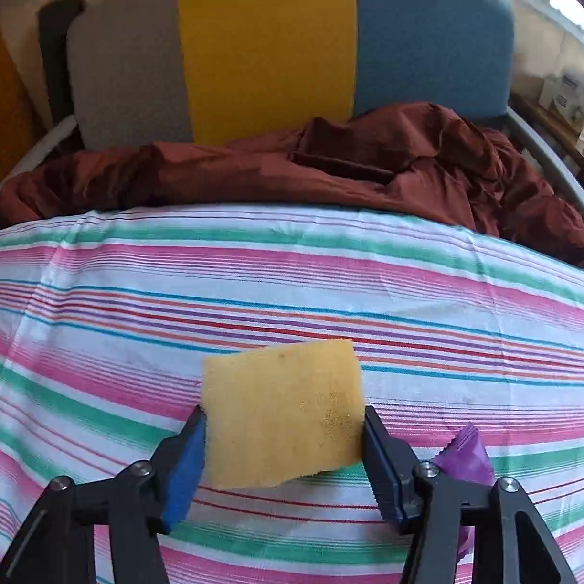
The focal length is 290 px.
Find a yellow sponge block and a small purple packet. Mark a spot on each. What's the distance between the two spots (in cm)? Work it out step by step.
Yellow sponge block: at (285, 408), depth: about 10.8 cm
Small purple packet: at (463, 460), depth: about 10.4 cm
Gap across the image: about 8.5 cm
Depth gap = 10.8 - 10.4 = 0.4 cm
Straight-line distance = sqrt(gap across the image^2 + depth gap^2) = sqrt(8.5^2 + 0.4^2) = 8.5 cm
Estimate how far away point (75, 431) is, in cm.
13.5
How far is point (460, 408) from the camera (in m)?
0.135
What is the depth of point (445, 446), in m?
0.127
